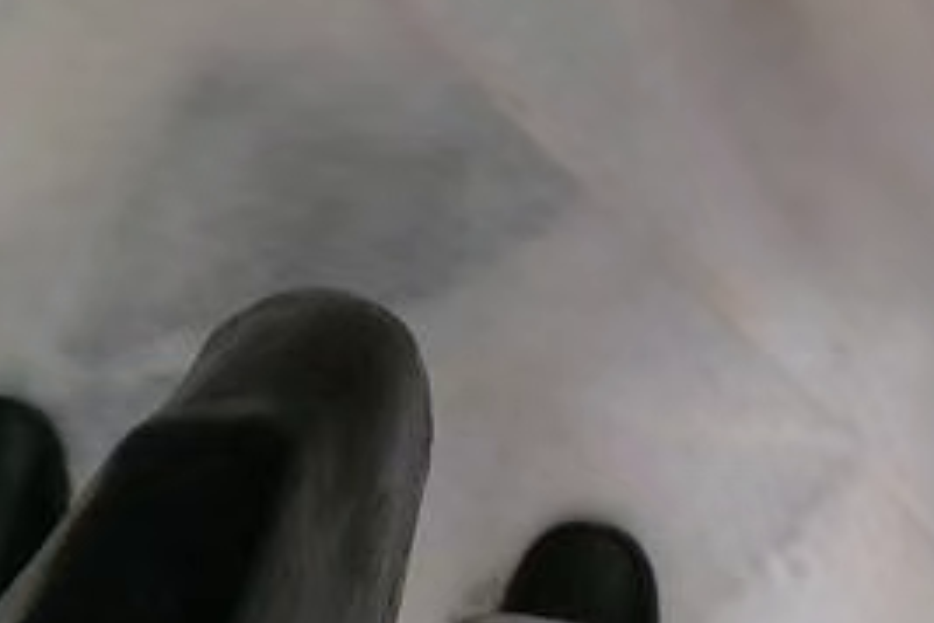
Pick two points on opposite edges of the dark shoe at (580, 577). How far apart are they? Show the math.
Actual size ≈ 6.3 cm
Endpoints: (526, 553), (656, 611)
Size in the image = sqrt((656 - 526)^2 + (611 - 553)^2) = 142 px
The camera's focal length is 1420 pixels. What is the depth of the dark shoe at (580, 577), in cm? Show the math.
Distance from the camera = focal length * actual size / size in the image = 1420 * 6.3 / 142 = 63.0 cm
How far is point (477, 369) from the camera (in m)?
0.648
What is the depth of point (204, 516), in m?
0.066
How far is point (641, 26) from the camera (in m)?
0.663
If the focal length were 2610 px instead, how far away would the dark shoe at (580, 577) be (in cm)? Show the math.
Distance from the camera = focal length * actual size / size in the image = 2610 * 6.3 / 142 = 115.8 cm
